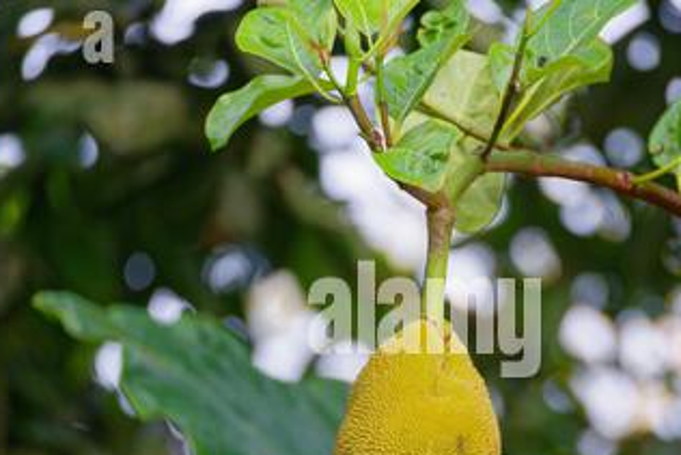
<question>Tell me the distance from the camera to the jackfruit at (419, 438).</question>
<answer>Approximately 2.00 metres</answer>
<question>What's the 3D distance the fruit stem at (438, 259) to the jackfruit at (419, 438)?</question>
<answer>Approximately 0.14 metres</answer>
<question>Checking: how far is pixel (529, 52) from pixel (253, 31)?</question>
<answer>Approximately 0.22 metres</answer>
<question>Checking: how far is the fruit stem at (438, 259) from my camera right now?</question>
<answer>Approximately 2.01 metres</answer>
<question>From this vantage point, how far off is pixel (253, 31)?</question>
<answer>Approximately 2.04 metres</answer>
